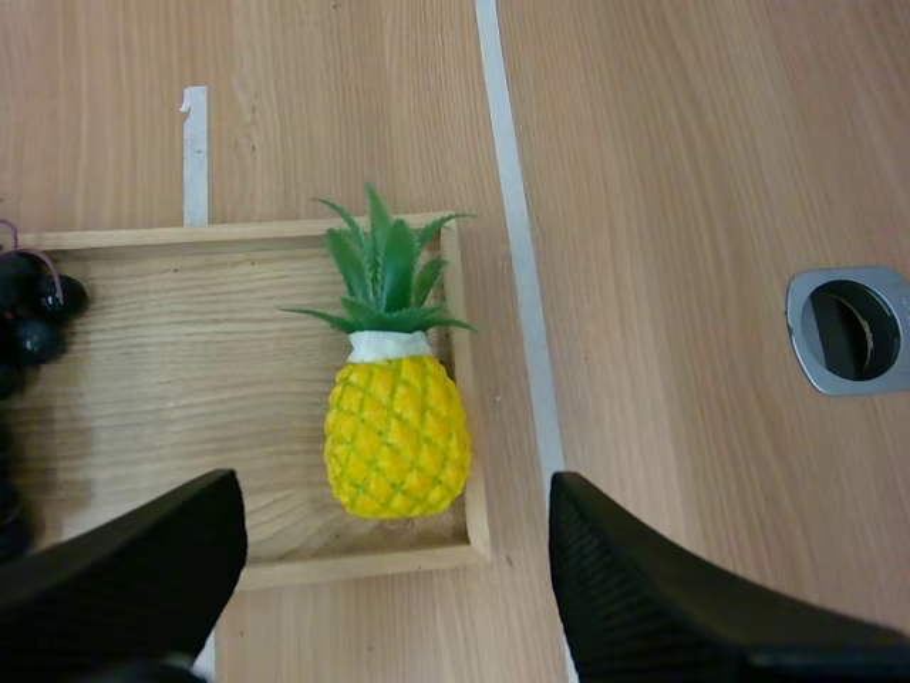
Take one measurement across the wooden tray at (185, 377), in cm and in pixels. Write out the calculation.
Physical size ≈ 15.8 cm
Opposite edges: (236, 225), (254, 586)
Size in the image = √((254 - 236)² + (586 - 225)²) = 361 px
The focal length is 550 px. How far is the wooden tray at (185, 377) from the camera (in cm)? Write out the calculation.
Distance from the camera = focal length × physical size / size in the image = 550 × 15.8 / 361 = 24.1 cm
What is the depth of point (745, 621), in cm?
5.8
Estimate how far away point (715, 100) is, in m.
0.315
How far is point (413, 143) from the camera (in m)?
0.295
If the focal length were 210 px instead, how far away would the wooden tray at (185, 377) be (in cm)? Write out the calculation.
Distance from the camera = focal length × physical size / size in the image = 210 × 15.8 / 361 = 9.2 cm
